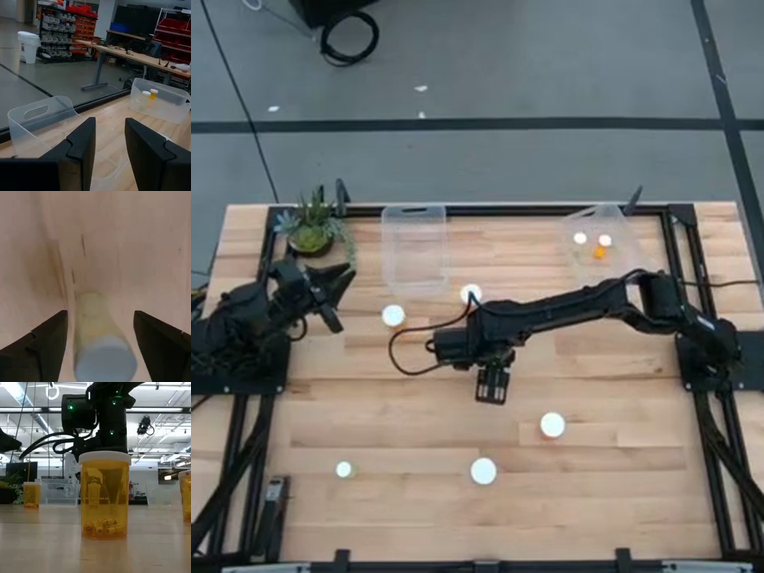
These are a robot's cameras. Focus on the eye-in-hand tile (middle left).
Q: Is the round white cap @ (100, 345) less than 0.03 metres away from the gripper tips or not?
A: Nope
